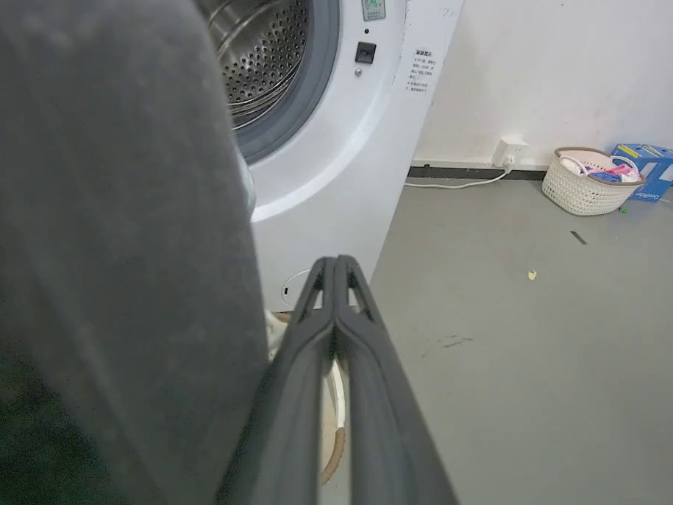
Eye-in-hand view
[request] How far from the camera would you say the surface at (564, 229) is (cm)? Reply in plain English.
[reply] Looking through the camera, the surface at (564, 229) is about 112.6 cm away.
[request] If you measured straight from the surface at (377, 154) to the surface at (519, 153) with a ruler, what would you get (cm)? Reply in plain English.
[reply] The segment joining the surface at (377, 154) and the surface at (519, 153) has a length of 95.5 cm.
[request] The surface at (524, 227): more than 50 cm from the lens or not? True or false?
[reply] true
[request] Report the depth value at the surface at (377, 154). (in cm) Reply in plain English.
[reply] The distance between the lens and the surface at (377, 154) is 48.0 cm.
[request] delta depth the surface at (579, 146) vs the surface at (485, 405) (cm)? Reply in plain English.
[reply] The distance from the camera to the surface at (579, 146) minus the distance to the surface at (485, 405) comes out to 65.1 cm.
[request] Kindly provide the distance between the surface at (443, 130) and the surface at (485, 405). (in cm) Reply in plain English.
[reply] Taking depth into account, the surface at (443, 130) and the surface at (485, 405) are 81.2 cm apart.
[request] What's the straight distance from the surface at (579, 146) over to the surface at (564, 229) (cm)? Reply in plain English.
[reply] Measured point to point, the surface at (579, 146) and the surface at (564, 229) are 39.5 cm apart.
[request] What depth does the camera see the surface at (443, 130) at (cm)? Reply in plain English.
[reply] In camera coordinates, the surface at (443, 130) has a depth of 111.2 cm.
